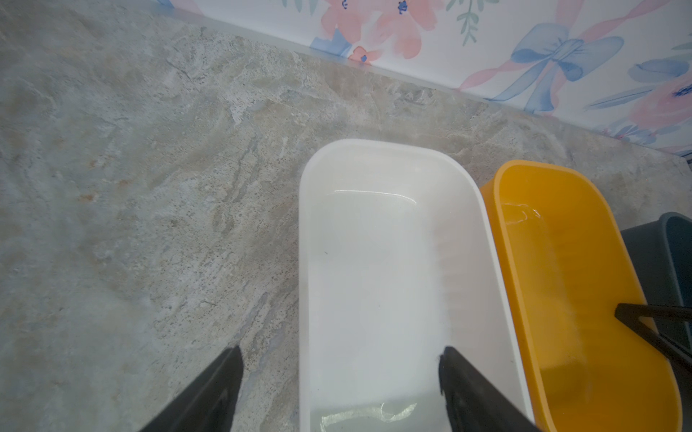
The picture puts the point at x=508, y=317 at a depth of 17 centimetres.
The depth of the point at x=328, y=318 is 21 centimetres.
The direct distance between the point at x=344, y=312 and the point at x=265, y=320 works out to 7 centimetres.
